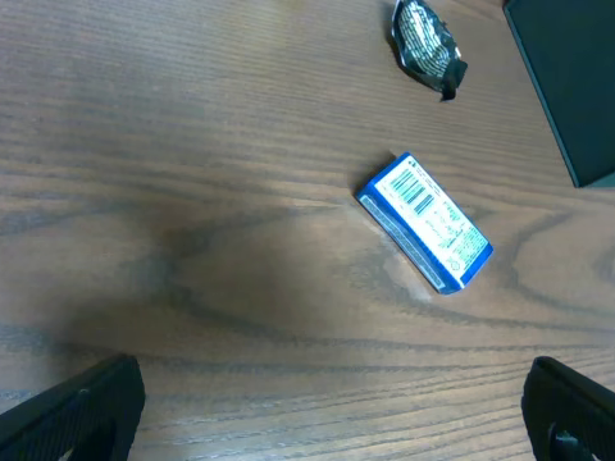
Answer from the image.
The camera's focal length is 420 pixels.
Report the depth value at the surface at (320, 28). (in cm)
Approx. 27.7cm
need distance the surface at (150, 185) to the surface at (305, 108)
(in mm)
Approx. 101mm
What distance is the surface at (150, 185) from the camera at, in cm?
Approx. 20.5cm
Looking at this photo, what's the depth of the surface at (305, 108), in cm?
Approx. 25.0cm
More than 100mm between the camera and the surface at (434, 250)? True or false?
True
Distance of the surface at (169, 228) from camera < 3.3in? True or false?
False
